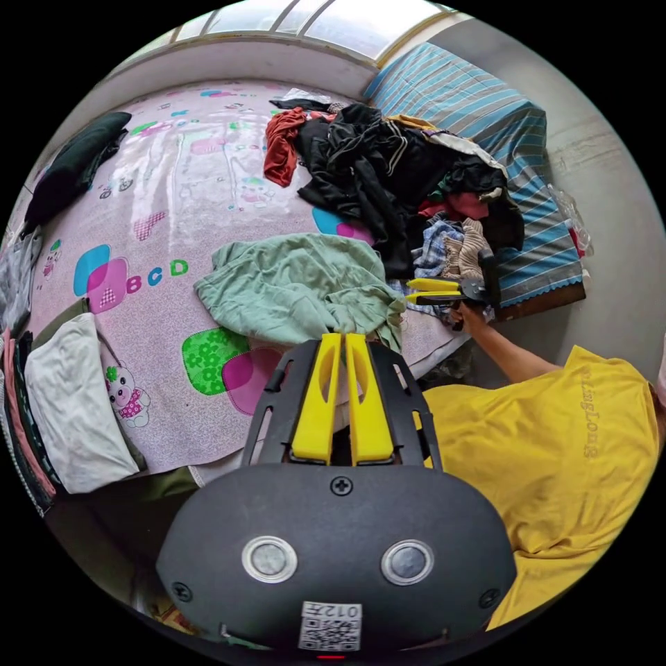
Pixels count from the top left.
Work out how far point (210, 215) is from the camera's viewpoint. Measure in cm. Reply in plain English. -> About 45 centimeters.
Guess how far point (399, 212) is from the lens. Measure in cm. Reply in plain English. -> The depth is 72 centimeters.
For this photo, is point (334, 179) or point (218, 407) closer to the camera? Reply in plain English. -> Point (218, 407) sits closer.
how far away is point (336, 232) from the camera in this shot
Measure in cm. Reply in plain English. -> It's 63 centimeters away.
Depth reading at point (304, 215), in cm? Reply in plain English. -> Estimated at 59 centimeters.
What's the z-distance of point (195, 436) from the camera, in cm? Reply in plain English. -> Estimated at 35 centimeters.
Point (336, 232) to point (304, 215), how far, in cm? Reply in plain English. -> That's roughly 13 centimeters.
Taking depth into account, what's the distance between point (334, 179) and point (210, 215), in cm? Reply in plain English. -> That's roughly 48 centimeters.
